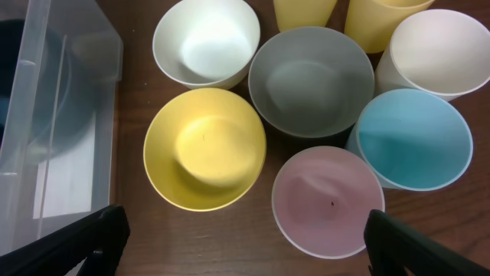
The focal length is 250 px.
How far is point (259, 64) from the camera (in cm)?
26.1
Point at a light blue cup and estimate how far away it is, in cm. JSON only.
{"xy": [410, 140], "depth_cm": 23.1}
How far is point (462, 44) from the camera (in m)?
0.209
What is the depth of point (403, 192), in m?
0.242
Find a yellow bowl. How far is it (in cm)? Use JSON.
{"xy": [204, 149], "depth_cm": 27.8}
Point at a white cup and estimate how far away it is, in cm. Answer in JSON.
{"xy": [207, 37], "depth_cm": 31.6}
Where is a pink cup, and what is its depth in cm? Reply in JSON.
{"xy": [327, 192], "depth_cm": 24.8}
